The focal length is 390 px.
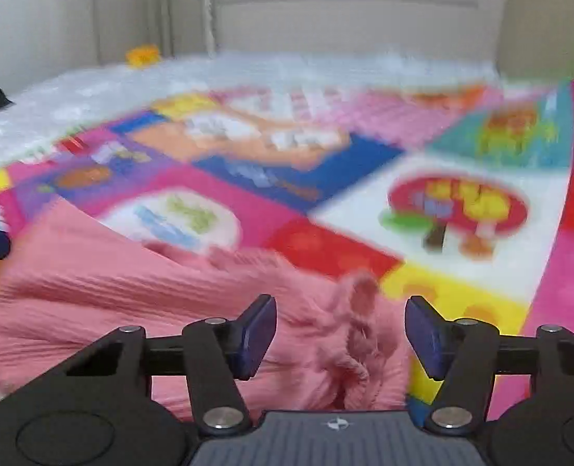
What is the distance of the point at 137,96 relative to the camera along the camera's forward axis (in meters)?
0.805

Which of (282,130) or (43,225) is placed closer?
(43,225)

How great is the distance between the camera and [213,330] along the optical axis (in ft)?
0.309

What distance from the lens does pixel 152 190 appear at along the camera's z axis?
15.40 inches

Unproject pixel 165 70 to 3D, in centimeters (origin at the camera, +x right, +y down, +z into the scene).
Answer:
(-38.4, -48.6, 107.3)

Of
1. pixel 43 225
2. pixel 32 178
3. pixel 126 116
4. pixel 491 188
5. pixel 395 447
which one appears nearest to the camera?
pixel 395 447

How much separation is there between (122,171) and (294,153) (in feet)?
0.694

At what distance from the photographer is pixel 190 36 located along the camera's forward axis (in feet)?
6.820

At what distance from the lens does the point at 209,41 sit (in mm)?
2069

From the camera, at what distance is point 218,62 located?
3.596 feet

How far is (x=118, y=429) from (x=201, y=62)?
1250 mm

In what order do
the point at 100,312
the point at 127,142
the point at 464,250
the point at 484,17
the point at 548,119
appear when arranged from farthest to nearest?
the point at 484,17, the point at 127,142, the point at 548,119, the point at 464,250, the point at 100,312

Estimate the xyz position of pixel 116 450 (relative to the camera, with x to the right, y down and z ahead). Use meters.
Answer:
(-0.027, 0.033, 0.048)

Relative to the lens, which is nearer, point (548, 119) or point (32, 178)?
point (548, 119)

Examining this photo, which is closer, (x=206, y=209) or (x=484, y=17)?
(x=206, y=209)

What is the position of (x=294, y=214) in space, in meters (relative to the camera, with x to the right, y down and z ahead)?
(0.007, -0.016, 0.328)

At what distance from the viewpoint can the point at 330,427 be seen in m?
0.055

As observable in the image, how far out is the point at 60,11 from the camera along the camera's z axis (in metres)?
1.489

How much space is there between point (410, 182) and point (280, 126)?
0.232m

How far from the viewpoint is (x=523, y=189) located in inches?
12.70

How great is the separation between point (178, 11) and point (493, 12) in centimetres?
178.6

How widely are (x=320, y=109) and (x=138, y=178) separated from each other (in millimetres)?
305

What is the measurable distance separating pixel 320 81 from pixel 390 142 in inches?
14.67
